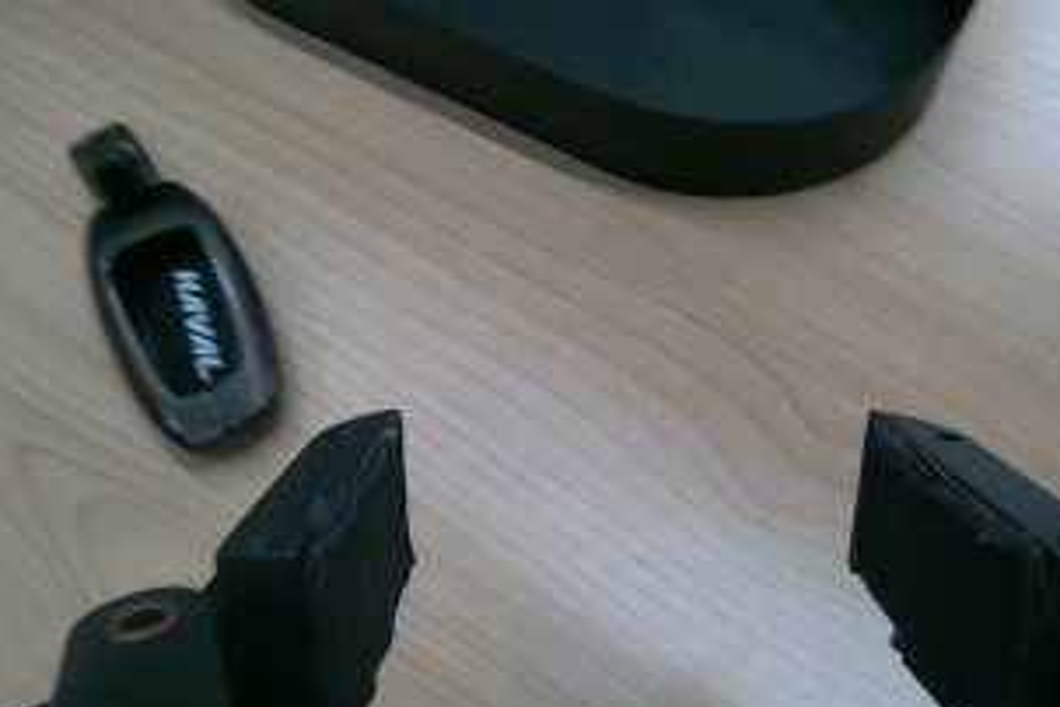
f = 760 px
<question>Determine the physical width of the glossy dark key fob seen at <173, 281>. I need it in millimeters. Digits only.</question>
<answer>38</answer>
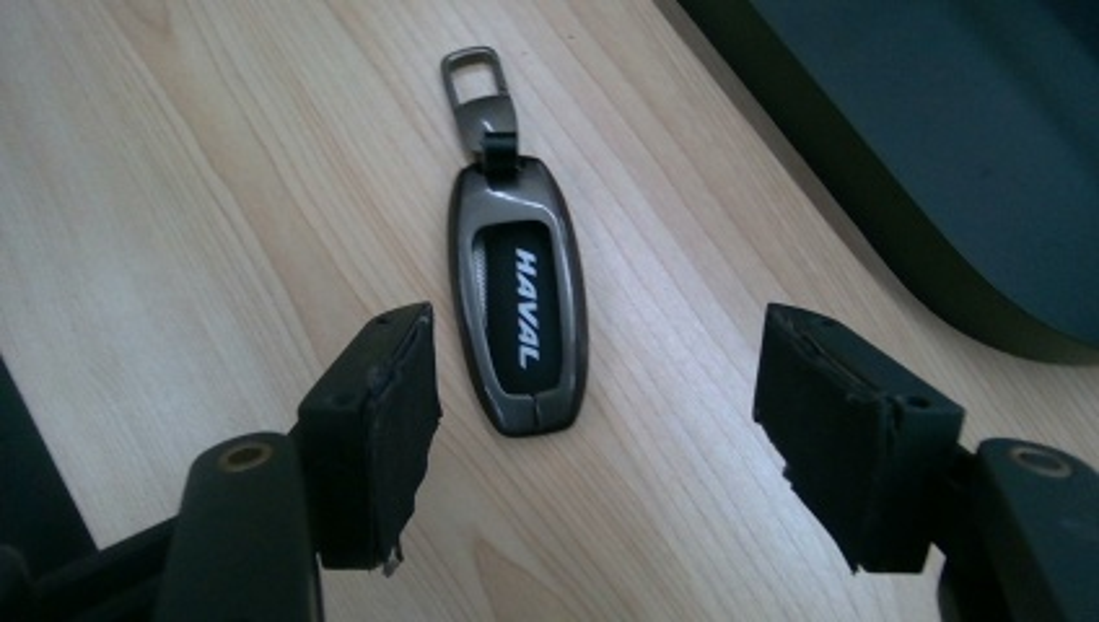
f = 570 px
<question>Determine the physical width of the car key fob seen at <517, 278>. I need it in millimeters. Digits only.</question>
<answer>39</answer>
